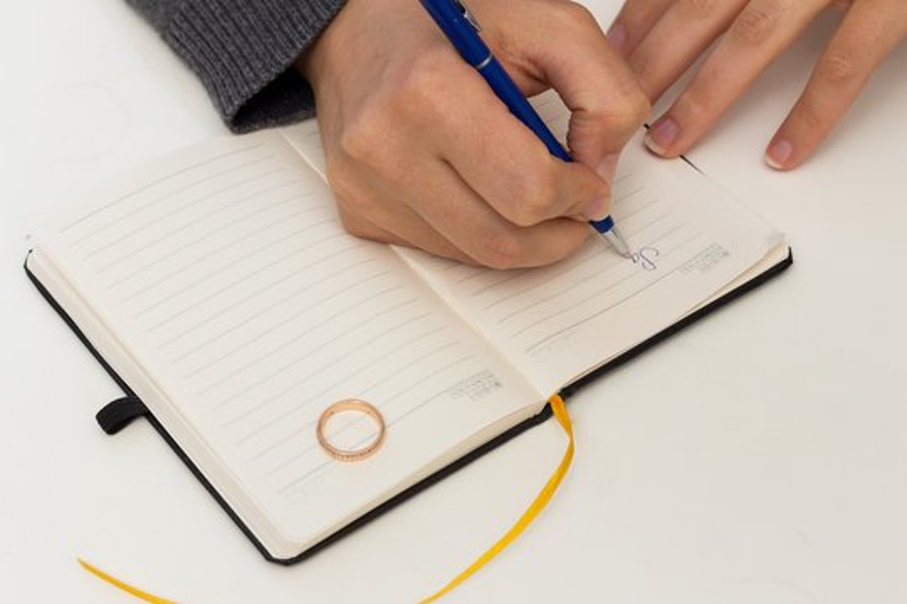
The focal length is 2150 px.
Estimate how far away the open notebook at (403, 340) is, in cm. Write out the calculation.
Edges: (177, 456), (687, 162)
Physical size ~ 18.6 cm
Apparent size = sqrt((687 - 177)**2 + (456 - 162)**2) = 589 px
Distance from the camera = focal length * physical size / apparent size = 2150 * 18.6 / 589 = 67.9 cm
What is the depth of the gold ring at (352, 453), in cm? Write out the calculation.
Edges: (315, 429), (387, 429)
Physical size ~ 2.2 cm
Apparent size = 387 - 315 = 72 px
Distance from the camera = focal length * physical size / apparent size = 2150 * 2.2 / 72 = 65.7 cm
